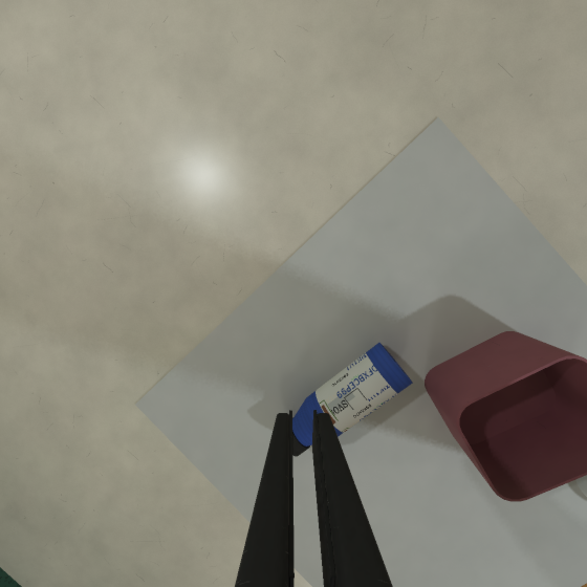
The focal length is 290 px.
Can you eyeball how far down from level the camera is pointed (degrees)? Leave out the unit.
81

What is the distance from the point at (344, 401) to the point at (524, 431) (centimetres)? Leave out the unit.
16.9

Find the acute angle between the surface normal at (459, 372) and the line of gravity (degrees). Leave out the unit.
90

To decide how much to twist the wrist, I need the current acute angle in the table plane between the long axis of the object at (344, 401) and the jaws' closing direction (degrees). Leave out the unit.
41

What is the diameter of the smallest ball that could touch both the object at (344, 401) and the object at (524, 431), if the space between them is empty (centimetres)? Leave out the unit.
2.1

